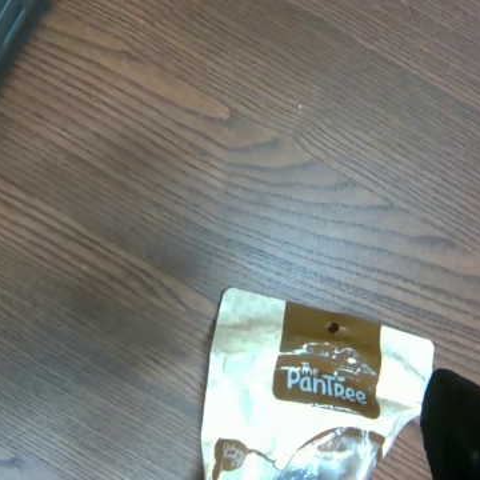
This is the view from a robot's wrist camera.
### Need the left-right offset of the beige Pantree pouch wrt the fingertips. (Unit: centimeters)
8.8 cm to the right

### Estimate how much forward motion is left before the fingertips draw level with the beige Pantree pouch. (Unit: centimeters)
14.5 cm

